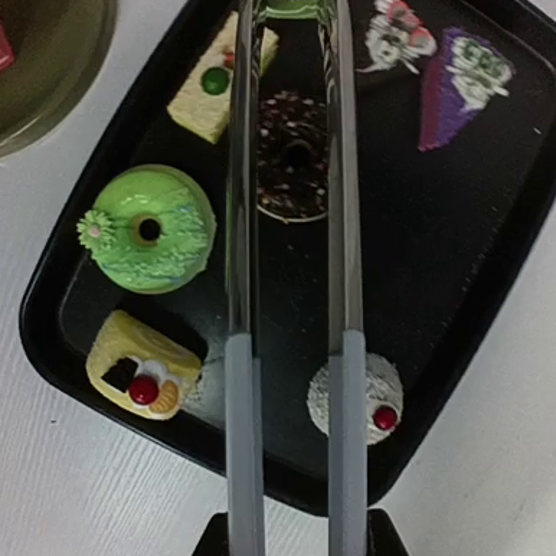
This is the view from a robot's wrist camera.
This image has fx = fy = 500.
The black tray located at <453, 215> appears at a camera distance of 28.9 cm.
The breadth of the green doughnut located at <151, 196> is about 6.7 cm.
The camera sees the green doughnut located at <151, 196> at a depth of 23.8 cm.
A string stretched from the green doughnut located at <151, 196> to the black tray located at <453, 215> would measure 17.4 cm.
